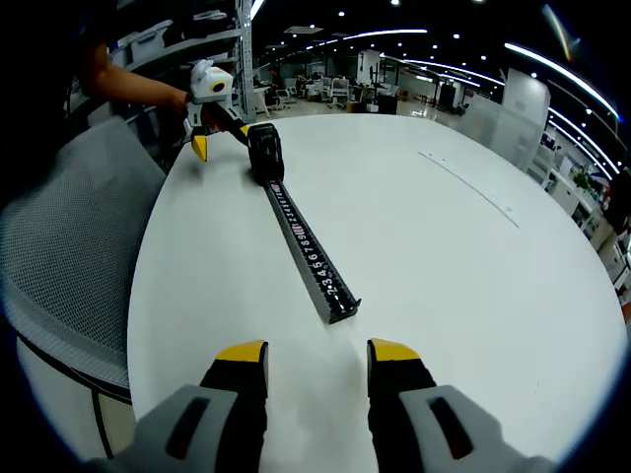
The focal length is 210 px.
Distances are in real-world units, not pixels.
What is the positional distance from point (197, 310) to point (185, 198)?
21.6 centimetres

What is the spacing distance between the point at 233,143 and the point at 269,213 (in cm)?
34.9

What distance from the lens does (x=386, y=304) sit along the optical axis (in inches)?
6.79

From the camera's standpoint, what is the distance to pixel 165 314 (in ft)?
0.503

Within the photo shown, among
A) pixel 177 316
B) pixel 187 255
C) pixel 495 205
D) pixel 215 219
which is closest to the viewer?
pixel 177 316

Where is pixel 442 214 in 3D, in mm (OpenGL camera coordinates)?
(179, 42, -267)

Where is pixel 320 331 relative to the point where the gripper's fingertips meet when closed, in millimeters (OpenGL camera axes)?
(-3, -9, -31)

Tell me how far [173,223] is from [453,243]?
0.381 meters

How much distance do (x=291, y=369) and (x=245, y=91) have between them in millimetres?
1220

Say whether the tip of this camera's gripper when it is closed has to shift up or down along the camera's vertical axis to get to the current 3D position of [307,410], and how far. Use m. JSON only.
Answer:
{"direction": "down", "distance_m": 0.056}

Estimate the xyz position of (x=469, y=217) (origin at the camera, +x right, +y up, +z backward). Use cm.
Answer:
(23.7, 4.1, -26.7)

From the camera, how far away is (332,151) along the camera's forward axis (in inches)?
15.96

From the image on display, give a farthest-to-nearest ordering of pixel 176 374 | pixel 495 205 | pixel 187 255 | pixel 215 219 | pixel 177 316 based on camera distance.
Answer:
pixel 495 205, pixel 215 219, pixel 187 255, pixel 177 316, pixel 176 374

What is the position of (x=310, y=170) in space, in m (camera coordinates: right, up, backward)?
(-0.017, 0.122, -0.336)

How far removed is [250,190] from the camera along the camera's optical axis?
0.294m

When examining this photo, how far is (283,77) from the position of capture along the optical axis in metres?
4.401

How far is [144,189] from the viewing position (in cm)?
28.3

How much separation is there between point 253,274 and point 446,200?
12.08 inches

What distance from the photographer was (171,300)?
165mm

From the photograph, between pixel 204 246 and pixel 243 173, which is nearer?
pixel 204 246

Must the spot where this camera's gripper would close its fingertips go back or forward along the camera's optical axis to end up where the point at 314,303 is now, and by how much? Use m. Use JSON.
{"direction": "forward", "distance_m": 0.048}

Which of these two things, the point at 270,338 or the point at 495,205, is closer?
the point at 270,338

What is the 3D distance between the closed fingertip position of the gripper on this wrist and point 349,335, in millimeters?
37

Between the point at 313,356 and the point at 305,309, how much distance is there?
0.041 meters

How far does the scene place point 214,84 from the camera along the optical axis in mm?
252

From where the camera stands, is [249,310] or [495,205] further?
[495,205]

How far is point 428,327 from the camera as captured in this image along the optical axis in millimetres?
155
